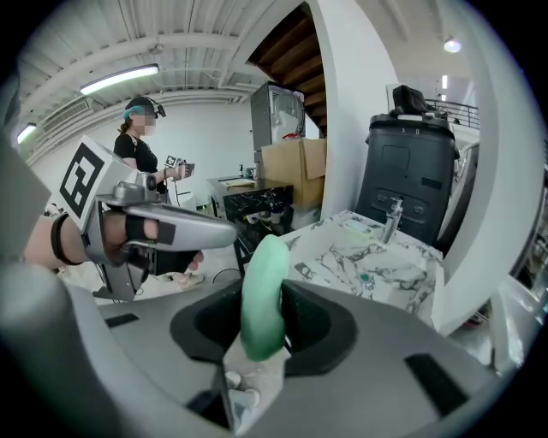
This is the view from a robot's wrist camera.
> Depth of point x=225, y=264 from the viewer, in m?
1.35 m
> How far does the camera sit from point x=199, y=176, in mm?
2665 mm
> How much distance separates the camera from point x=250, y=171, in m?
1.29 m
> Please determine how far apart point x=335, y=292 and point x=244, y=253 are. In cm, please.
99 cm
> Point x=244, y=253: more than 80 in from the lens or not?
no
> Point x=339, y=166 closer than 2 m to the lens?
yes
